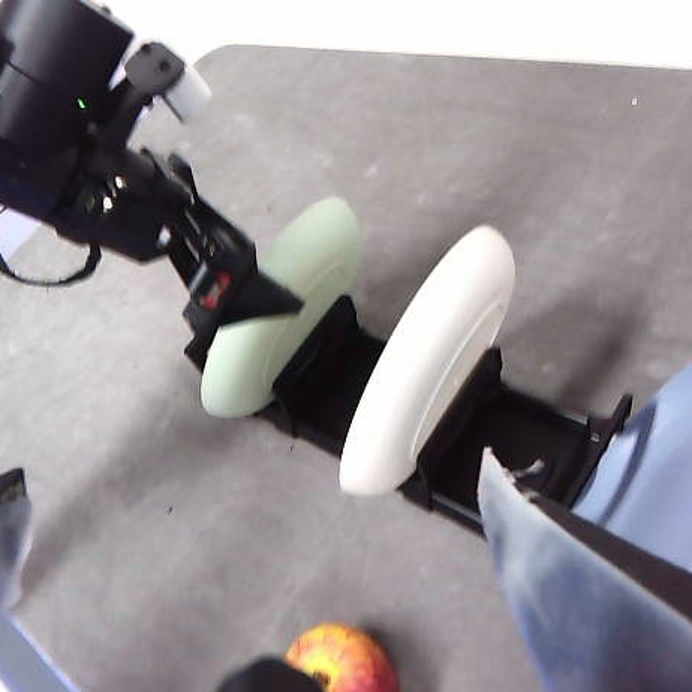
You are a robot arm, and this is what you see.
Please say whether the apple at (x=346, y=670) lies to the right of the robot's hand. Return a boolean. true
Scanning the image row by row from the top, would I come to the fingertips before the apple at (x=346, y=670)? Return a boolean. True.
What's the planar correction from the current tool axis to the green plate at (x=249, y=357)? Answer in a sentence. In the tool frame, pointing the fingers straight at the green plate at (x=249, y=357) calls for a shift of 0.7 centimetres left and 9.9 centimetres down.
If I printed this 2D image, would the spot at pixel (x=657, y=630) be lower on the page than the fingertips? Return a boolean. True.
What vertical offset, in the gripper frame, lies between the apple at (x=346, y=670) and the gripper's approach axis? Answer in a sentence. On the wrist cam picture, the apple at (x=346, y=670) is away from where the fingers aim, vertically, by 25.1 centimetres down.
